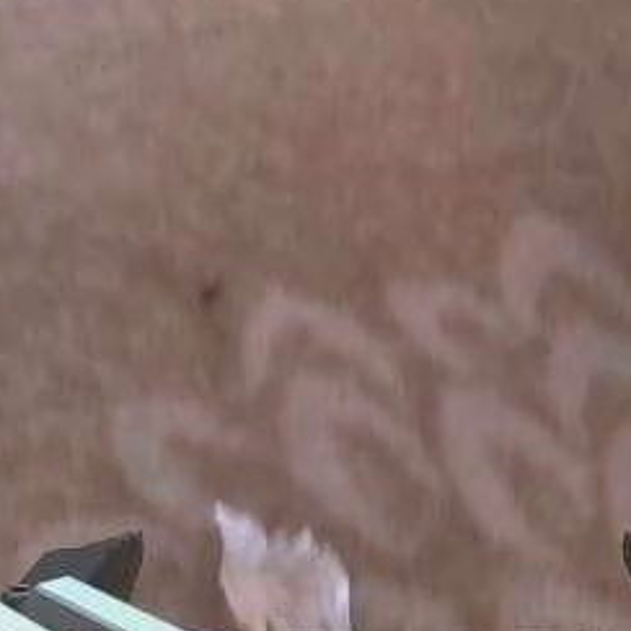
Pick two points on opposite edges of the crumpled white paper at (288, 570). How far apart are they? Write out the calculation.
Physical span ~ 3.5 cm
Opposite edges: (218, 570), (347, 570)
Span in the image = 347 - 218 = 129 px
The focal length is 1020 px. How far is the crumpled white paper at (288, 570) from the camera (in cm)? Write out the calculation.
Depth = focal length * physical span / span in the image = 1020 * 3.5 / 129 = 27.7 cm
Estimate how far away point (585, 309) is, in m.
0.336
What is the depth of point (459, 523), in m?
0.285
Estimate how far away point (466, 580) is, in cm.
27.5
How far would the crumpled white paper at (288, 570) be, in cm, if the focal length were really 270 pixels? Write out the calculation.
Depth = focal length * physical span / span in the image = 270 * 3.5 / 129 = 7.3 cm
